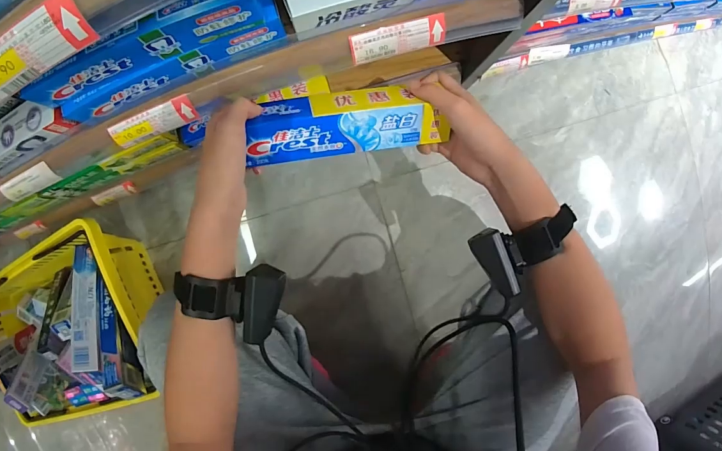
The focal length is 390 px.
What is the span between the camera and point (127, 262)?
56.4cm

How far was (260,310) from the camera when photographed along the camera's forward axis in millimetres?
329

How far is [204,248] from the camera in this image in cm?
30.8

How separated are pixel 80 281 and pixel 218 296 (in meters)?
0.365

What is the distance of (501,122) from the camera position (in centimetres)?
68.3

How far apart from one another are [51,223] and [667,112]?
1348 mm

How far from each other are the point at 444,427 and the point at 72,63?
0.523 metres

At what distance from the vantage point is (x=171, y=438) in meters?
0.289

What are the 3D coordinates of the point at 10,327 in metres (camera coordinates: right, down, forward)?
(-0.702, 0.231, 0.539)

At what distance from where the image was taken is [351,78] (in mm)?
557

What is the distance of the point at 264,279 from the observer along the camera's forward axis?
0.324 metres

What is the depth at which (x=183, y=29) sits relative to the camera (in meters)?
0.235

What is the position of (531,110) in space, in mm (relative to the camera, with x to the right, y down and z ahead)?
(331, -214, 684)

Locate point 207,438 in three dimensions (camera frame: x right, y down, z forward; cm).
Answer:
(-13.0, 19.0, 28.9)

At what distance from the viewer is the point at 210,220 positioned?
1.007ft

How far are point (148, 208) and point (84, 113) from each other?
1.351 ft

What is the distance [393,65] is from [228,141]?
1.109 ft
